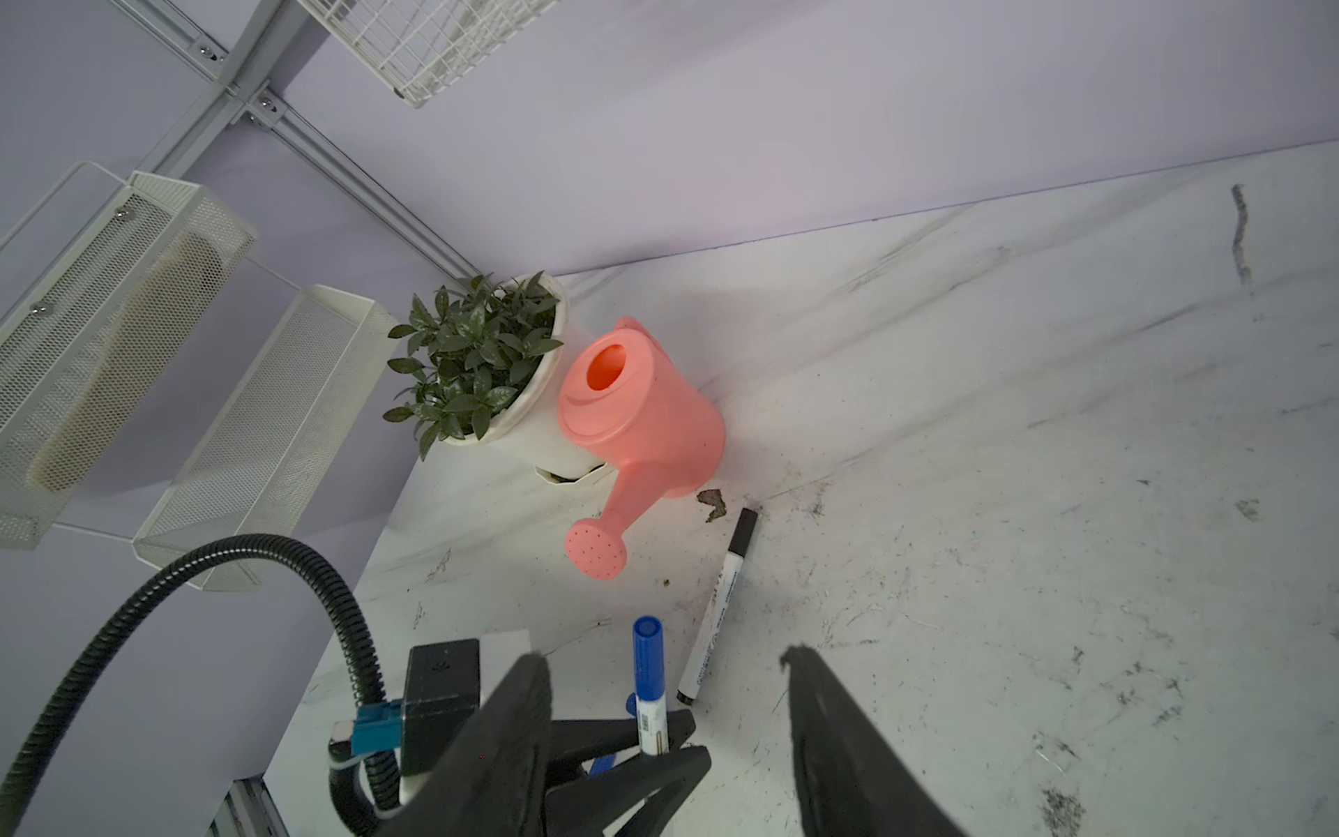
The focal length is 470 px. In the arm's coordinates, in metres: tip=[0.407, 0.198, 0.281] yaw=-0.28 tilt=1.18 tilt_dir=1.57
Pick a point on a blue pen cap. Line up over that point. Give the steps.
Blue pen cap: pixel (648, 632)
Going straight down, the gripper lands at: (899, 732)
Gap right in the image ≈ -0.065 m
Gap up in the image ≈ 0.031 m
Image right, in the arm's axes = (cos(yaw), sin(yaw)) = (cos(-0.28), sin(-0.28)) = (0.961, -0.276)
Image up, in the arm's axes = (-sin(yaw), cos(yaw)) = (0.276, 0.961)
Move = gap right * image right + gap up * image up = -0.065 * (0.961, -0.276) + 0.031 * (0.276, 0.961) = (-0.054, 0.048) m
New position = tip + move = (0.407, 0.198) + (-0.054, 0.048) = (0.353, 0.246) m
Length of the move = sqrt((-0.054)^2 + 0.048^2) = 0.072 m
Lined up to begin with (within 0.02 m)? 0.072 >= 0.02, so no
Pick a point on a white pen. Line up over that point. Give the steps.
White pen: pixel (694, 672)
Going straight down, the gripper lands at: (899, 732)
Gap right in the image ≈ -0.125 m
Gap up in the image ≈ 0.038 m
Image right, in the arm's axes = (cos(yaw), sin(yaw)) = (cos(-0.28), sin(-0.28)) = (0.961, -0.276)
Image up, in the arm's axes = (-sin(yaw), cos(yaw)) = (0.276, 0.961)
Move = gap right * image right + gap up * image up = -0.125 * (0.961, -0.276) + 0.038 * (0.276, 0.961) = (-0.110, 0.071) m
New position = tip + move = (0.407, 0.198) + (-0.110, 0.071) = (0.297, 0.269) m
Length of the move = sqrt((-0.110)^2 + 0.071^2) = 0.131 m
Lined up to begin with (within 0.02 m)? 0.131 >= 0.02, so no
